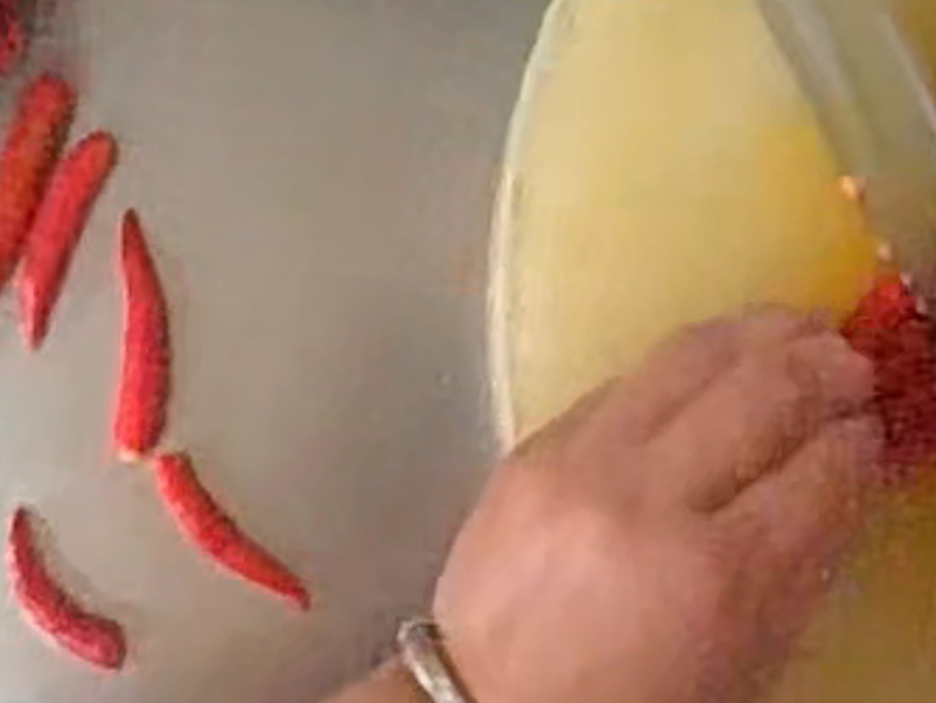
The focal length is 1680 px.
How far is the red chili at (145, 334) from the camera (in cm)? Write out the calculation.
Edge pixels: (140, 219), (134, 461)
True span: about 6.5 cm
Span in pixels = sqrt((140 - 134)^2 + (461 - 219)^2) = 242 px
Depth = focal length * true span / span in pixels = 1680 * 6.5 / 242 = 45.1 cm
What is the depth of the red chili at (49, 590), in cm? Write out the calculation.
Edge pixels: (8, 520), (124, 666)
True span: about 5.0 cm
Span in pixels = sqrt((124 - 8)^2 + (666 - 520)^2) = 186 px
Depth = focal length * true span / span in pixels = 1680 * 5.0 / 186 = 45.2 cm
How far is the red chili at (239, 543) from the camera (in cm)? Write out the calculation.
Edge pixels: (158, 455), (300, 609)
True span: about 5.6 cm
Span in pixels = sqrt((300 - 158)^2 + (609 - 455)^2) = 209 px
Depth = focal length * true span / span in pixels = 1680 * 5.6 / 209 = 45.0 cm
